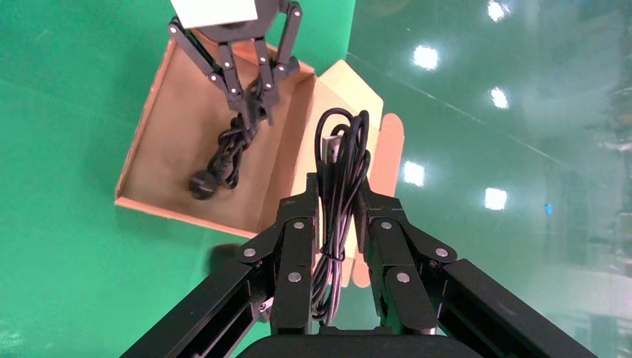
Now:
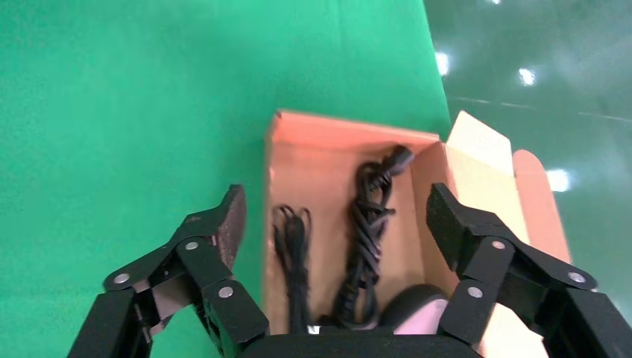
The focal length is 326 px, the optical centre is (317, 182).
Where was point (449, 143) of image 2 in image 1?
[321, 78]
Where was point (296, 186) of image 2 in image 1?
[195, 69]
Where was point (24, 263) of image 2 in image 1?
out of view
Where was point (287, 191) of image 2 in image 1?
[186, 70]
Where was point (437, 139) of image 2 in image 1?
[312, 71]
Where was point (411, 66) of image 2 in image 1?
[328, 17]
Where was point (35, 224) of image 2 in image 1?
out of view
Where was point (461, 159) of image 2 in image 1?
[327, 93]
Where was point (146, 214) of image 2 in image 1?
[67, 44]
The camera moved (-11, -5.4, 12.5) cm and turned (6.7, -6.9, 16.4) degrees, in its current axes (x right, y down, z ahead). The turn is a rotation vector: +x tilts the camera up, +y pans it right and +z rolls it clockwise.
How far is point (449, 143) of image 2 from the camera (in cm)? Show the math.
Match in image 1: (321, 78)
Lens distortion: small
Corrected for the turn = (321, 78) rotated by (-6.7, 6.9, -16.4) degrees = (336, 115)
Shift in x = 336 − 449 = -113 px
Pixels from centre = 336 − 317 = 19 px
Depth = (focal length × move right − pixels from centre × move ahead) / shift = (326 × (-11) − 19 × 12.5) / (-113) = (-3586 − 237.5) / (-113) = -3823.5 / (-113) = 33.8 cm
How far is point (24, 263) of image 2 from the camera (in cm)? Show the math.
Match in image 1: out of view, so can't triangulate
Depth ≈ 22.0 cm
